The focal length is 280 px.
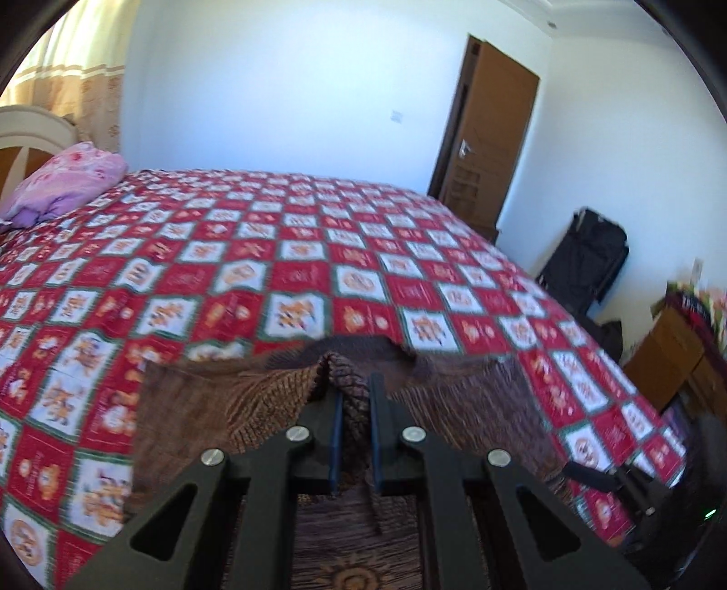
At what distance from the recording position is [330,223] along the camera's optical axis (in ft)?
2.13

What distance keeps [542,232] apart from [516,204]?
0.45 metres

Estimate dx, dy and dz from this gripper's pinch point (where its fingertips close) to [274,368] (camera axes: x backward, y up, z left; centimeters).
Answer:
(-12.7, -2.2, 7.9)

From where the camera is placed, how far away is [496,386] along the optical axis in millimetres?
300

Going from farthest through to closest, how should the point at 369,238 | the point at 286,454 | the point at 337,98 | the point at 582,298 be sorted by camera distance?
the point at 337,98
the point at 582,298
the point at 369,238
the point at 286,454

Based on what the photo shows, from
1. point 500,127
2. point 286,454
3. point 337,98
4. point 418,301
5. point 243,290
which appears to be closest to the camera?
point 286,454

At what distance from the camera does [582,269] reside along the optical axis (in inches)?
57.04

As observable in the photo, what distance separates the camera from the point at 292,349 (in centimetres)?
27.2

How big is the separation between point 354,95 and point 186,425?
221.5cm

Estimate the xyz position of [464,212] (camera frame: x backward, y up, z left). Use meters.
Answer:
(-2.196, 0.850, -0.953)

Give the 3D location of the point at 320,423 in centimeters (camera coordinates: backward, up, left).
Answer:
(-8.2, -3.6, 1.1)

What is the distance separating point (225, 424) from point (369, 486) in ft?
0.42

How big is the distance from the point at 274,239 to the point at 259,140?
5.540 ft

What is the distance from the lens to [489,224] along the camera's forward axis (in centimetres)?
235.3

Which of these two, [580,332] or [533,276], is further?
[533,276]

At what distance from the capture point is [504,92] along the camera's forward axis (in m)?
1.58

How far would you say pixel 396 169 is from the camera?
204.3cm

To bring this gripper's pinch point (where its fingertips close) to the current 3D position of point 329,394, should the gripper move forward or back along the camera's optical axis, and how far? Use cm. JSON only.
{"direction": "back", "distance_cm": 2.9}

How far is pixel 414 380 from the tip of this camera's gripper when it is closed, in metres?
0.18

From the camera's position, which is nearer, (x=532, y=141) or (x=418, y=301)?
(x=418, y=301)

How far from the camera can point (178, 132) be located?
56.79 inches

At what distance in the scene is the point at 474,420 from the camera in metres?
0.26

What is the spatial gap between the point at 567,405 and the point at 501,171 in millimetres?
2483

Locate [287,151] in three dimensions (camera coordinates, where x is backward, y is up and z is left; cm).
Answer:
(-178.3, 117.3, 50.3)

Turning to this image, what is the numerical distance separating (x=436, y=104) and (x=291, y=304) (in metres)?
2.28

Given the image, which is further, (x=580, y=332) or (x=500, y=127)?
(x=500, y=127)

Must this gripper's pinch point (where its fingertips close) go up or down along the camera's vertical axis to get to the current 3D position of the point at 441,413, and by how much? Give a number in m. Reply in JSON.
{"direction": "down", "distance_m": 0.071}
